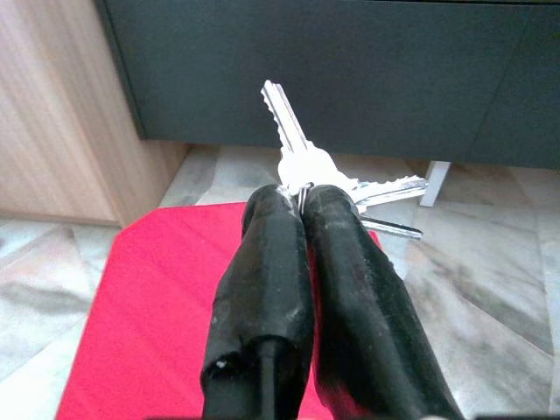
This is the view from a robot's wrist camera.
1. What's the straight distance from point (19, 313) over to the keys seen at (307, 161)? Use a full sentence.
A string stretched from point (19, 313) to the keys seen at (307, 161) would measure 90.8cm.
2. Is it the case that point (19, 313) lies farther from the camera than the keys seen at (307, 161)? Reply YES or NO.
YES
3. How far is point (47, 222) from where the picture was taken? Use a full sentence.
Point (47, 222) has a depth from the camera of 95.8cm.
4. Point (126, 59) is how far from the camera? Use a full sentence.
The range from the camera to point (126, 59) is 72.3cm.
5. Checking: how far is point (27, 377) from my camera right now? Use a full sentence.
The range from the camera to point (27, 377) is 67.3cm.
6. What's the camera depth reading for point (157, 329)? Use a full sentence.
In this image, the depth of point (157, 329) is roughly 26.3cm.
